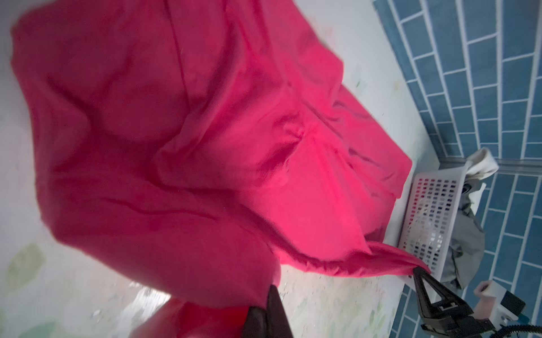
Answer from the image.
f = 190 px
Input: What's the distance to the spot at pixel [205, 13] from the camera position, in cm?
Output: 16.9 cm or so.
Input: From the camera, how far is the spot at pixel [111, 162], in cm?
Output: Somewhere near 14.8 cm.
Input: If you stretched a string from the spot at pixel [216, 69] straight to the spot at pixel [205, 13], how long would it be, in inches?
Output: The distance is about 1.7 in.
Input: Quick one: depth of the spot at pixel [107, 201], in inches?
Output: The depth is 5.7 in.
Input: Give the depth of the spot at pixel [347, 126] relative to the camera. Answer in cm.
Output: The depth is 31.0 cm.
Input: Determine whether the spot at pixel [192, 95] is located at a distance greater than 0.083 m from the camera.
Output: Yep.
